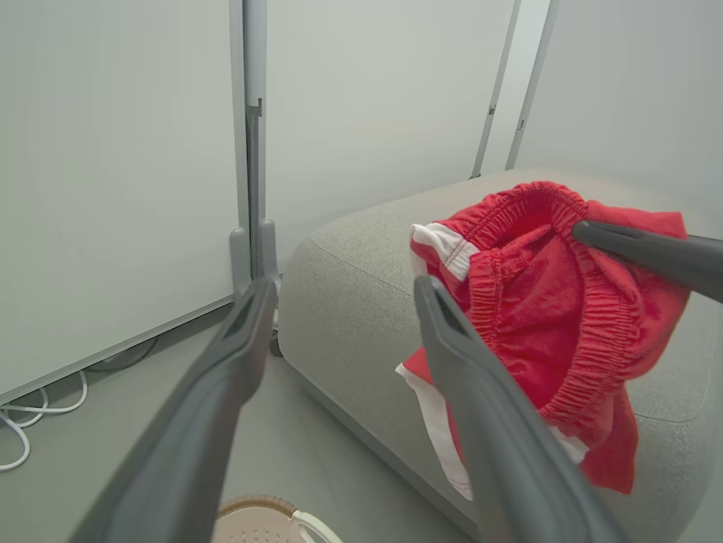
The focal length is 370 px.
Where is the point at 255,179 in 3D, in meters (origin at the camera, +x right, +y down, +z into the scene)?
(-0.228, -0.198, 0.784)

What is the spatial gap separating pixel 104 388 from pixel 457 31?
50.99 inches

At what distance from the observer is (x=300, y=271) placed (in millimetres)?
567

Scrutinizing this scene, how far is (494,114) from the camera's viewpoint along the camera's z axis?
144.8 centimetres

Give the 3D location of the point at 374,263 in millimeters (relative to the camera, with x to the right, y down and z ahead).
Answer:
(18, -11, 496)

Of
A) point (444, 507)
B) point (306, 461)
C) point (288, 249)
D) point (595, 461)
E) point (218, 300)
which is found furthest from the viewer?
point (288, 249)

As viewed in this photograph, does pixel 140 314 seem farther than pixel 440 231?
Yes

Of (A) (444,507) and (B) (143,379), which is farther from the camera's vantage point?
(B) (143,379)

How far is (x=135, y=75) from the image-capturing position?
53.7 centimetres

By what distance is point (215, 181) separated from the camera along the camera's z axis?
70.9cm

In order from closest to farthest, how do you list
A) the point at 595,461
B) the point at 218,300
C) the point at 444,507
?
1. the point at 595,461
2. the point at 444,507
3. the point at 218,300

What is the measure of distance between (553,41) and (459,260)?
140.2 centimetres

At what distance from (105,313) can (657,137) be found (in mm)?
1516

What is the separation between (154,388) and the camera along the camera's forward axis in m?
0.70

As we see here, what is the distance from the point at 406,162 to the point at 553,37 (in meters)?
0.68

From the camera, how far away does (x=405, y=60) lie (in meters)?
0.97

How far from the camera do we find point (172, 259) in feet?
2.31

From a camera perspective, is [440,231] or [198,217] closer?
[440,231]

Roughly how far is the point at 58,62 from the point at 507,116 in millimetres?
1406

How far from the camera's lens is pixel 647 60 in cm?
105.0

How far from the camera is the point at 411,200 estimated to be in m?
0.71

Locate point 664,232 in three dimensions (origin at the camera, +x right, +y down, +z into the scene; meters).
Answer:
(0.137, -0.018, 0.163)

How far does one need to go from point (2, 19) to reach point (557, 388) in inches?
26.80
